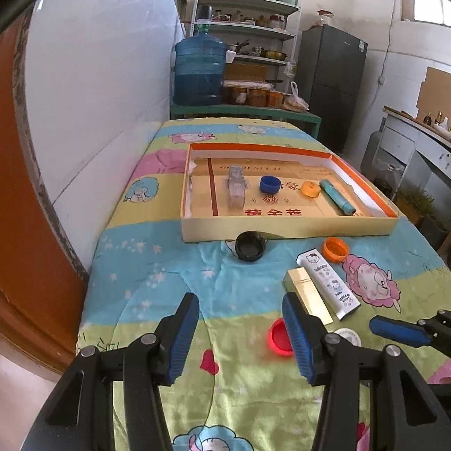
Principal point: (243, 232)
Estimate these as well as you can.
What is the position of the black lid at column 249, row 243 in cm, measured from the camera along the axes x right, y down, z forward? (0.7, 0.1, 21.2)
Please state where the white cartoon-print tube is relative to the camera as three numbers (x, y, z) in cm, using axes x right, y down, z forward. (8.2, 4.0, 18.3)
